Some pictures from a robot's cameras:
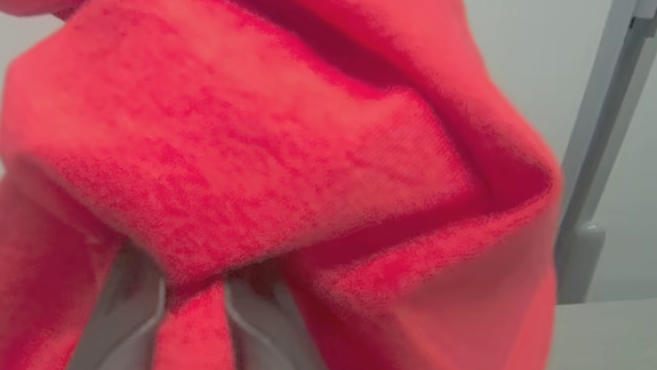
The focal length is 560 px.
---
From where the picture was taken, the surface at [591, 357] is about 38.5 centimeters away.
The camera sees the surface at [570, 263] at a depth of 77.6 centimeters.
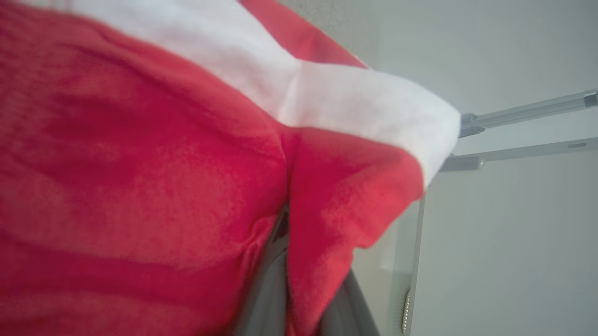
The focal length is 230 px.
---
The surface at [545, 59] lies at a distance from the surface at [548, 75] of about 4.2 centimeters.
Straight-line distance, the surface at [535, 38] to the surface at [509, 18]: 6.9 centimeters.
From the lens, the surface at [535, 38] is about 40.1 centimeters away.
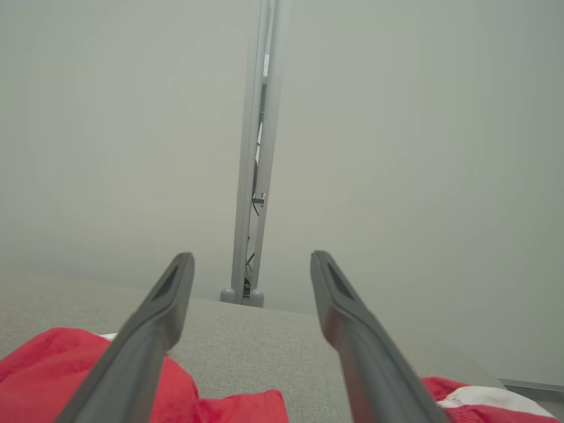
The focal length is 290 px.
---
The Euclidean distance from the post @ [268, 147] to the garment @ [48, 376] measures 58.4 centimeters.
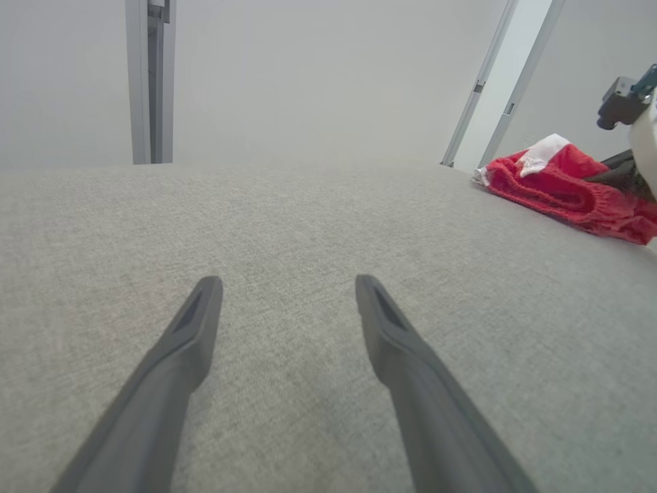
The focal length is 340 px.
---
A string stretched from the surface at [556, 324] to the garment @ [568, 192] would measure 25.3 centimeters.
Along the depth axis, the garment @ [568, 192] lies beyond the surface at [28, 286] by 26.1 centimeters.
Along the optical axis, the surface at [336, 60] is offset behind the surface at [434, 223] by 46.3 centimeters.
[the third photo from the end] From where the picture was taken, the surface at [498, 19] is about 39.7 centimeters away.
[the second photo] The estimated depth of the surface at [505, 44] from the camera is 42.6 centimeters.
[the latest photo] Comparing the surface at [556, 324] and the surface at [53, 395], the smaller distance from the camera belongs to the surface at [53, 395].
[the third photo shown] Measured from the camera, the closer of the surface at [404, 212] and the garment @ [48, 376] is the garment @ [48, 376].
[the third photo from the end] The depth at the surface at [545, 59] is 42.6 centimeters.
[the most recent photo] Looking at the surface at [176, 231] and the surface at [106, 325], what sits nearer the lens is the surface at [106, 325].
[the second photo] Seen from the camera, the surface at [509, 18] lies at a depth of 38.9 centimeters.
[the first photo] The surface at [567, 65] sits 62.4 centimeters from the camera.
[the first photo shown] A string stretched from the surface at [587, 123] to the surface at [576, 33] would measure 11.2 centimeters.
